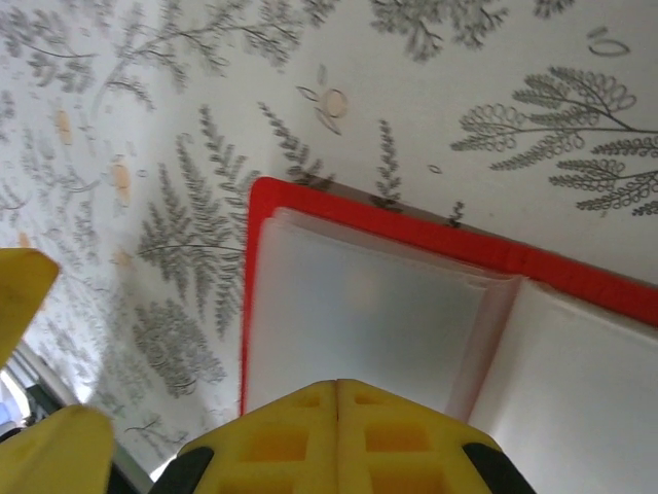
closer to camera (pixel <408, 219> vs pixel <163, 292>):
pixel <408, 219>
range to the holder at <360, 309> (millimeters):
108
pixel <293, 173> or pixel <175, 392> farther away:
pixel <175, 392>
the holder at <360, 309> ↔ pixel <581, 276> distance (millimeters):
52
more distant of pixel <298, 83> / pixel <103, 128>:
pixel <103, 128>
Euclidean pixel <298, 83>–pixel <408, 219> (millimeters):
51
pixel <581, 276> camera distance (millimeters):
81
